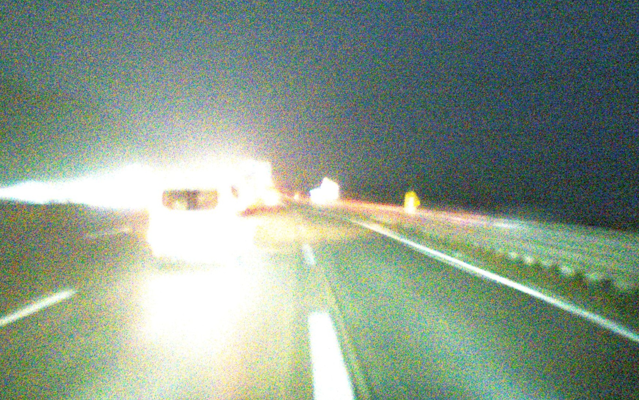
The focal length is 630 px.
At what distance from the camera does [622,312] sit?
8.91 meters

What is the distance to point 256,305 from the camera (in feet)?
28.5

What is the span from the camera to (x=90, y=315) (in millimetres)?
7874

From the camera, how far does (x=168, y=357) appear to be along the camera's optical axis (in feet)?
19.9

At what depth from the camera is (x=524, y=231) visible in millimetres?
13915

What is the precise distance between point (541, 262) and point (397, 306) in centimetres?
606

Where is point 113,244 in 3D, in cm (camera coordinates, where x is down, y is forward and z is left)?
(74, 1093, 358)

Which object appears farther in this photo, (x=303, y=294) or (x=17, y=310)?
(x=303, y=294)

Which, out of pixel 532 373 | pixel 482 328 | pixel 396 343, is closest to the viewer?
pixel 532 373

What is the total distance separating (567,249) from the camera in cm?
1193

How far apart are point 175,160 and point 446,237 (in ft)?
195

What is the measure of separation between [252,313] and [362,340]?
1955 millimetres

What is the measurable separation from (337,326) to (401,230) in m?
19.6

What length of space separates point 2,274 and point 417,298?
25.5 ft

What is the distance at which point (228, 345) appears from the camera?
21.5ft

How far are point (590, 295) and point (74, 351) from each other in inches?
308

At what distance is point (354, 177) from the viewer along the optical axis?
256 ft

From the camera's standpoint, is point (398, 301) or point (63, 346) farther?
point (398, 301)

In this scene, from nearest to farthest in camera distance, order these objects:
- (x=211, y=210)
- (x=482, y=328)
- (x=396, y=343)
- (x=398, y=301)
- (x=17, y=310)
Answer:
(x=396, y=343) < (x=482, y=328) < (x=17, y=310) < (x=398, y=301) < (x=211, y=210)

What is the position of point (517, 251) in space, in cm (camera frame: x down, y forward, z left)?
(113, 1465, -457)

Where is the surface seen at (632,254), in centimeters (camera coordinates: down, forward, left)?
(79, 954, -468)

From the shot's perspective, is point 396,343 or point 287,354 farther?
point 396,343

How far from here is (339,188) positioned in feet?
256
